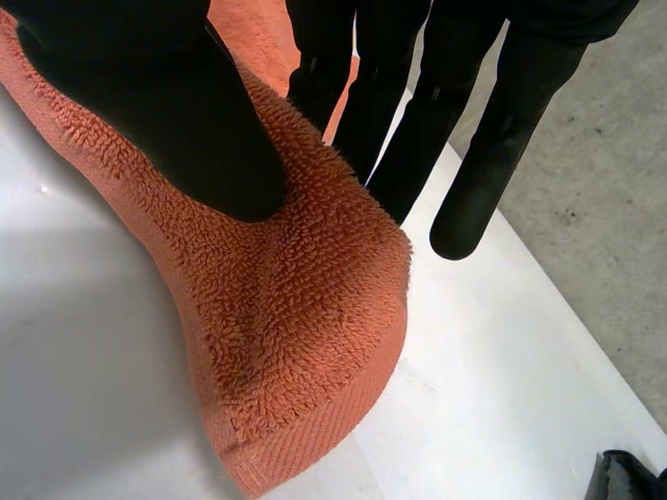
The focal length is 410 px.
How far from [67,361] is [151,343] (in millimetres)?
24

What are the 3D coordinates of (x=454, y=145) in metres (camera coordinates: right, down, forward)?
(0.205, -0.167, 0.674)

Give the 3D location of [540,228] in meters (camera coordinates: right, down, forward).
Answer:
(0.313, -0.027, 0.608)

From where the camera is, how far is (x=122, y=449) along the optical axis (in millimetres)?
108

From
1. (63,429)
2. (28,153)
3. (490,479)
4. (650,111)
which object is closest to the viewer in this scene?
(63,429)

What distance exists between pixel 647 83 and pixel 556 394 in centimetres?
44.4

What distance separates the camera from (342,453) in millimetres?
154

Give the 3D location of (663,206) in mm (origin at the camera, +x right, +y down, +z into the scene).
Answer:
(428, -51, 522)

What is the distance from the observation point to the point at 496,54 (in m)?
0.626

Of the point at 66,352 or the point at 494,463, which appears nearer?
the point at 66,352

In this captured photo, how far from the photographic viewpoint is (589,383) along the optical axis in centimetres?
41.4

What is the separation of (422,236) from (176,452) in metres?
0.254

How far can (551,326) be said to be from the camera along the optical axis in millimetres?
441

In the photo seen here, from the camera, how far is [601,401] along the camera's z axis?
40.9 centimetres

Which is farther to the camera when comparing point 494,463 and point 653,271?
point 653,271

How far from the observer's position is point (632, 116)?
535 mm

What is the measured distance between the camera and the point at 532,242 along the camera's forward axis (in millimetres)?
615

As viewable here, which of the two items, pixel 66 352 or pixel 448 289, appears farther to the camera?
pixel 448 289

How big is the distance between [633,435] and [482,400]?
0.977 feet

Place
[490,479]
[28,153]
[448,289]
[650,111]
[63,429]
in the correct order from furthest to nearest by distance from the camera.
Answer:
[650,111] → [448,289] → [490,479] → [28,153] → [63,429]

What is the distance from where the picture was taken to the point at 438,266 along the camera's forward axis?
317 mm

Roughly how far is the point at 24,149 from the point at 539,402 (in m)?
0.338

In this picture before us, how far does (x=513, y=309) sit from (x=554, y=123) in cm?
35.2
